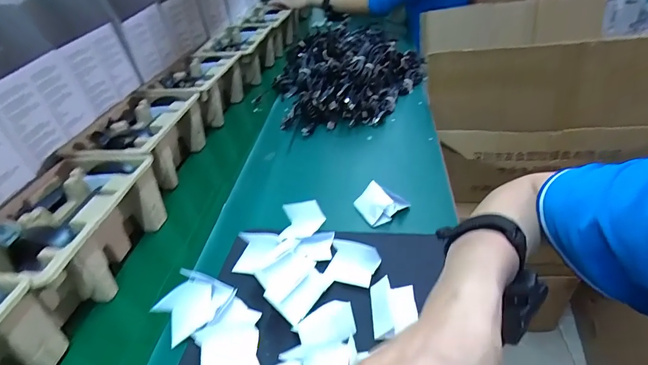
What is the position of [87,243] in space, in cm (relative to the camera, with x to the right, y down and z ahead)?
(-27.3, 7.1, 43.2)

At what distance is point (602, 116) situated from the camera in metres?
0.73

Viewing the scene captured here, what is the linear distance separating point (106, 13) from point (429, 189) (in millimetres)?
687

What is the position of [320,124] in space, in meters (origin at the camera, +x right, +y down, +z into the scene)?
(-0.007, -0.119, 0.766)

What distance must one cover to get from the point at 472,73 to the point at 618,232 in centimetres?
51.2

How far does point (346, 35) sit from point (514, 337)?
2.613 ft

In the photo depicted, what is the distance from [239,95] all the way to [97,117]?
34.6 centimetres

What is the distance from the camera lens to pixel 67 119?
0.60m

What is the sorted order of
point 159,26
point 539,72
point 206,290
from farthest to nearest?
point 159,26
point 539,72
point 206,290

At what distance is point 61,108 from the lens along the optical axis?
59.4 cm

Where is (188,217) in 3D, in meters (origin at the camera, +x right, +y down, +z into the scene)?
(-0.245, 0.064, 0.678)

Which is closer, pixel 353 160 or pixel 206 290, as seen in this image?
pixel 206 290

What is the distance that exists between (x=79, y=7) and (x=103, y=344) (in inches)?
24.07

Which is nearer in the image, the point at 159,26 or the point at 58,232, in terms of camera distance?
the point at 58,232

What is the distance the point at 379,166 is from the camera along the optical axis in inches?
27.36

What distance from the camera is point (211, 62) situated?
0.87 meters

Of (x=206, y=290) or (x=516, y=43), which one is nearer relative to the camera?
(x=206, y=290)

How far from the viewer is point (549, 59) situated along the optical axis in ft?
2.23

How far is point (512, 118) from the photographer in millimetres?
768

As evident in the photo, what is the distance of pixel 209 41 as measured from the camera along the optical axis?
0.99 meters

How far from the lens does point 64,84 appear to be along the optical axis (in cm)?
60.0

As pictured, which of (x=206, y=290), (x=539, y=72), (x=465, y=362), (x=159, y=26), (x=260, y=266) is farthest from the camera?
(x=159, y=26)

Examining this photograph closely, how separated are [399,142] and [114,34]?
0.56 m
